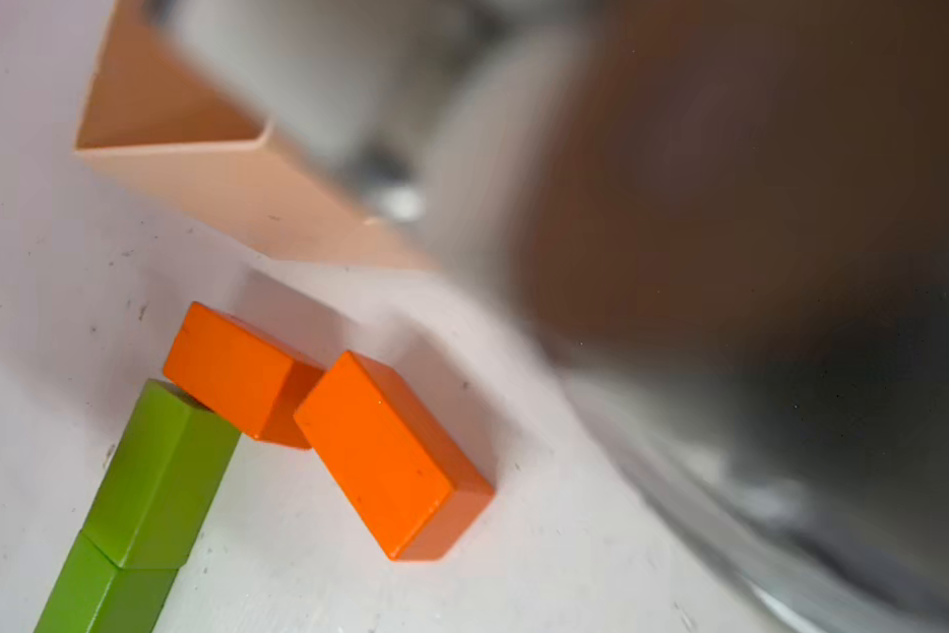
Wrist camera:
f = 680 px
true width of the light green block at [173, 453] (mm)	40
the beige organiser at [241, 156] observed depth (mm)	180
